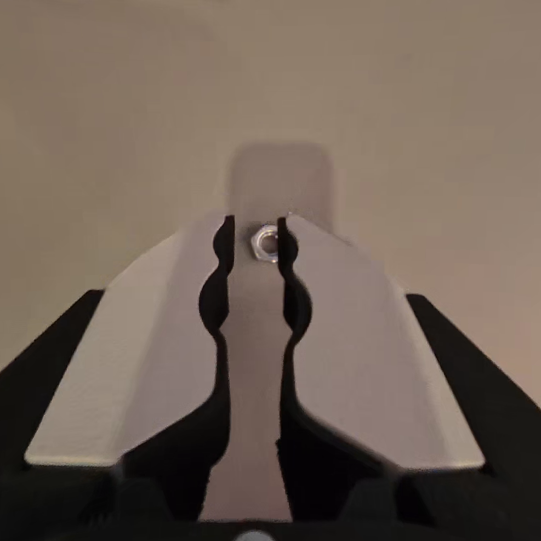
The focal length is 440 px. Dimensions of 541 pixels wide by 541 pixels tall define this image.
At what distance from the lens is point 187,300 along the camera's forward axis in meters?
0.091

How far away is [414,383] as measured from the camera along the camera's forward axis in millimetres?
76

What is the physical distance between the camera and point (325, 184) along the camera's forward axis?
8.23 inches

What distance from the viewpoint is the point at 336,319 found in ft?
0.290

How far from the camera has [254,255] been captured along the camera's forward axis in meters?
0.206

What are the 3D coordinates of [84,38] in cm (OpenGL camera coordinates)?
(-8.7, 11.0, -20.1)

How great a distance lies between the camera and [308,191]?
20.8cm

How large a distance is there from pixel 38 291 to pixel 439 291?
18.6 cm

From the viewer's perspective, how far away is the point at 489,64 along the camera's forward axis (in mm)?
217

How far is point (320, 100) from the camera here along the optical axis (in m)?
0.210

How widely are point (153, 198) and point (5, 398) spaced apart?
0.470 feet

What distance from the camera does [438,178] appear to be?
0.213 m

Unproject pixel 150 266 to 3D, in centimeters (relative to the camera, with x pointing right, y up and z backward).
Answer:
(-2.8, 0.1, -10.1)

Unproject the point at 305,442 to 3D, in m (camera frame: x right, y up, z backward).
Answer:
(0.006, -0.027, -0.072)

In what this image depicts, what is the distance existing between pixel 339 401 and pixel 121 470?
0.034 meters
